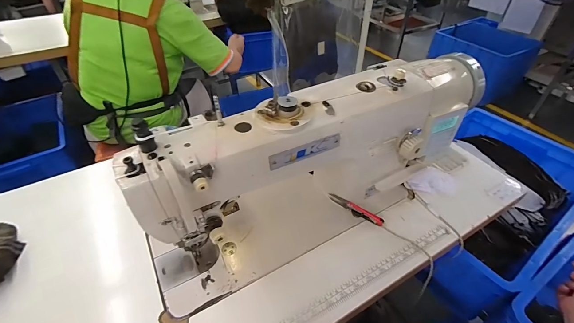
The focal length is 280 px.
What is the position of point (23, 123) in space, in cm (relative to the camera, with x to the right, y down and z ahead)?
(-133.6, -19.1, 143.4)

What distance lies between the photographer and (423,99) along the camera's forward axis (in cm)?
44.6

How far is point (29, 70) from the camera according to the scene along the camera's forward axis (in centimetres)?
137.6

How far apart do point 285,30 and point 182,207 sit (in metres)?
0.444

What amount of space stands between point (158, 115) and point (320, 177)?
742mm

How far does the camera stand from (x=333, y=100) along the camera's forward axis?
0.399m

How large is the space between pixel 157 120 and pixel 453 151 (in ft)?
3.115

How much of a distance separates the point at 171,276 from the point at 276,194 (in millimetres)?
229

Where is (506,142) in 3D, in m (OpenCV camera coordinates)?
(0.654, -0.056, 0.845)

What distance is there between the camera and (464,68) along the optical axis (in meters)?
0.487

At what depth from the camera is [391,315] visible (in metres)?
0.990

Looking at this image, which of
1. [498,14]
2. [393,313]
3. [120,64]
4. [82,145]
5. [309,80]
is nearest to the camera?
[309,80]

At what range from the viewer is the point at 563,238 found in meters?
0.550

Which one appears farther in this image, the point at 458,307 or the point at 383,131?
the point at 458,307

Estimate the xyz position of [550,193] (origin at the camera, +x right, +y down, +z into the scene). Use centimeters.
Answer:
(66.2, 8.1, 71.2)

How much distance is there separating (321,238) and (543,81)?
7.922 feet

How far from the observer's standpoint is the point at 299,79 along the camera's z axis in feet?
2.224

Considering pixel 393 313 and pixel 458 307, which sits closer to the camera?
pixel 458 307

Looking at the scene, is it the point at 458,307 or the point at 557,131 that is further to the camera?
the point at 557,131

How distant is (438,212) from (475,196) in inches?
3.87

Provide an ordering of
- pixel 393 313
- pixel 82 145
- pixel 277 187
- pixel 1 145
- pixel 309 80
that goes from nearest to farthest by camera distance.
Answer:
pixel 277 187, pixel 309 80, pixel 393 313, pixel 82 145, pixel 1 145

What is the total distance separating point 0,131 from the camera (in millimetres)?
1323

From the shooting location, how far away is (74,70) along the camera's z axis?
35.98 inches
